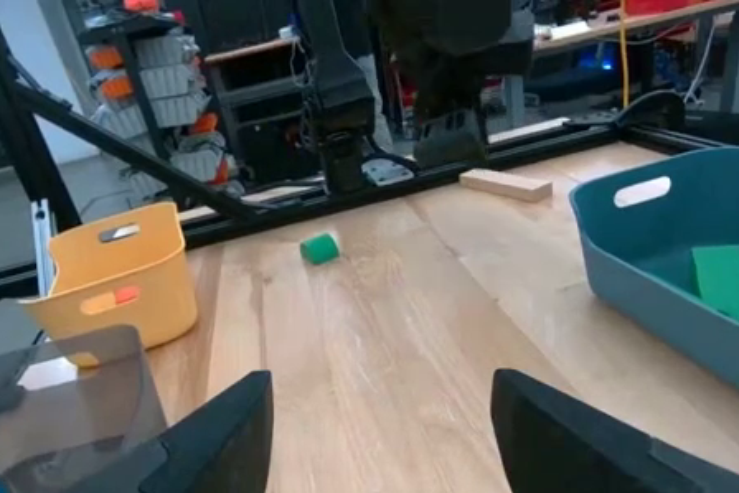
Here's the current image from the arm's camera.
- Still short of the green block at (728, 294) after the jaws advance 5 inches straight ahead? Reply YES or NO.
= YES
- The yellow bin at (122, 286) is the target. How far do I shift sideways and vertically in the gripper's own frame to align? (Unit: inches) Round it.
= left: 7, down: 3
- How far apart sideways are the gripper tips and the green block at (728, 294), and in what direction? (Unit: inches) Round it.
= right: 10
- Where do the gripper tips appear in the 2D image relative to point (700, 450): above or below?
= above
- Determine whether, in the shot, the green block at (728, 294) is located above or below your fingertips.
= above
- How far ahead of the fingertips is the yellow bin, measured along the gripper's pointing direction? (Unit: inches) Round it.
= 12
